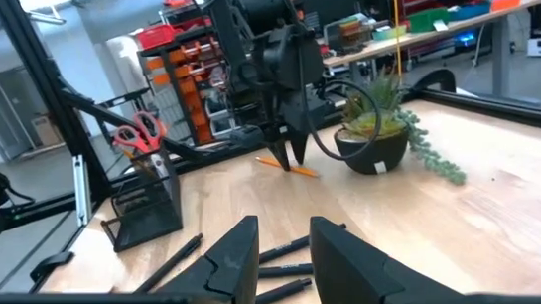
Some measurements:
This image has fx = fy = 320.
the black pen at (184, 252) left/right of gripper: Left
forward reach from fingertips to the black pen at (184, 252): 246 mm
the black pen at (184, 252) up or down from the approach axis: Down
